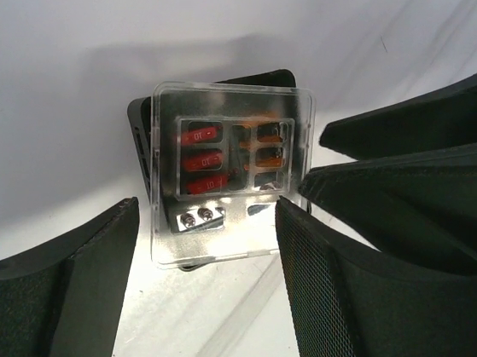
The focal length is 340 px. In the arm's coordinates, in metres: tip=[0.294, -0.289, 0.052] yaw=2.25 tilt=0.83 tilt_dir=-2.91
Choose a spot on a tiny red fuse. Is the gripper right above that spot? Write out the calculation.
Tiny red fuse: pixel (205, 134)
Spot straight below the gripper: (186, 197)
Error right in the image ≈ 0.009 m
Error up in the image ≈ 0.030 m
Image right, in the arm's axes = (cos(yaw), sin(yaw)) = (cos(2.25), sin(2.25)) = (-0.628, 0.778)
Image up, in the arm's axes = (-sin(yaw), cos(yaw)) = (-0.778, -0.628)
Move = error right * image right + error up * image up = 0.009 * (-0.628, 0.778) + 0.030 * (-0.778, -0.628) = (-0.029, -0.012) m
Target = tip + move = (0.294, -0.289) + (-0.029, -0.012) = (0.265, -0.301) m
Length of the move = sqrt((-0.029)^2 + (-0.012)^2) = 0.031 m
Lined up (within 0.02 m)? 0.031 >= 0.02, so no
